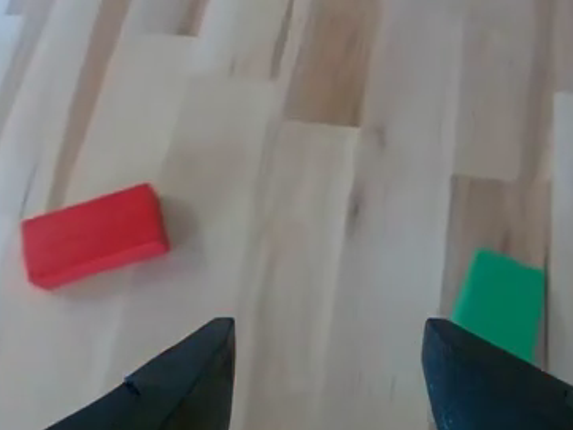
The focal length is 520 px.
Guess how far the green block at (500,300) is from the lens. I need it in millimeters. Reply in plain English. From the look of it, the green block at (500,300) is 204 millimeters from the camera.
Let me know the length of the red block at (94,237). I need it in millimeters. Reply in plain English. Along its longest axis, the red block at (94,237) measures 63 millimeters.
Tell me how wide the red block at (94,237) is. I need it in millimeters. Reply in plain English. Side to side, the width of the red block at (94,237) is about 32 millimeters.
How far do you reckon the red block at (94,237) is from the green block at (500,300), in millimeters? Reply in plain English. The 3D distance between the red block at (94,237) and the green block at (500,300) comes to 172 millimeters.
